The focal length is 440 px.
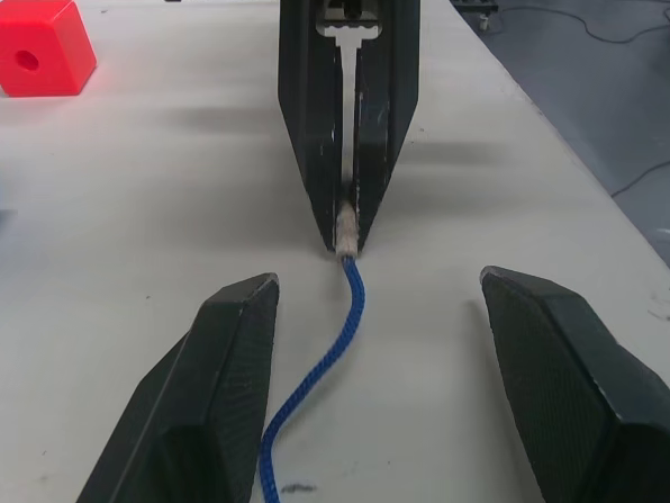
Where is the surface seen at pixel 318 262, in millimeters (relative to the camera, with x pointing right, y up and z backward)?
(-4, -3, -116)

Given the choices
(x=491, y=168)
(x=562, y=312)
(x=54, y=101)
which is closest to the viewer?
(x=562, y=312)

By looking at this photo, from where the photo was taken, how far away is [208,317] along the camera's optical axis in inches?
2.75

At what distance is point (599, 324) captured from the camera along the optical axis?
2.58 inches

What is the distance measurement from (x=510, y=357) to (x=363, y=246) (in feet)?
0.17

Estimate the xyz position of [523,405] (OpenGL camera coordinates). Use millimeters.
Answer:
(33, -27, -76)

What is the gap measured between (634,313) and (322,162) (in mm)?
86

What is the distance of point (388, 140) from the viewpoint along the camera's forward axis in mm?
106

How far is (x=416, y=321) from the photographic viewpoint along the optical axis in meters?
0.10

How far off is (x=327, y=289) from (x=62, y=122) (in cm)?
13.3

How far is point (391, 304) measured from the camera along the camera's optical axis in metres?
0.11

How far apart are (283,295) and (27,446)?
5.9cm

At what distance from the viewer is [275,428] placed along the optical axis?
87 mm

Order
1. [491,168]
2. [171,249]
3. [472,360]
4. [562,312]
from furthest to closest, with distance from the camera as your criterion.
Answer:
[491,168] > [171,249] > [472,360] > [562,312]

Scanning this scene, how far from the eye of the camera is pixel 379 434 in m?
0.09

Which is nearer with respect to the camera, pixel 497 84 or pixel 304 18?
pixel 304 18

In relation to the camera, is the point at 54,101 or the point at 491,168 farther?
the point at 54,101

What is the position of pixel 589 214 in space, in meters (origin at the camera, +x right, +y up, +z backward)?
(0.078, 0.011, -0.133)

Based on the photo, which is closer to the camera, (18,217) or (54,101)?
(18,217)

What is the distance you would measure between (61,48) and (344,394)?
0.553 ft

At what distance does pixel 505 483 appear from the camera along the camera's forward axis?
3.19 inches

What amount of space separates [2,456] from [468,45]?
0.24 m

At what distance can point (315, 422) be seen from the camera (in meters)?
0.09
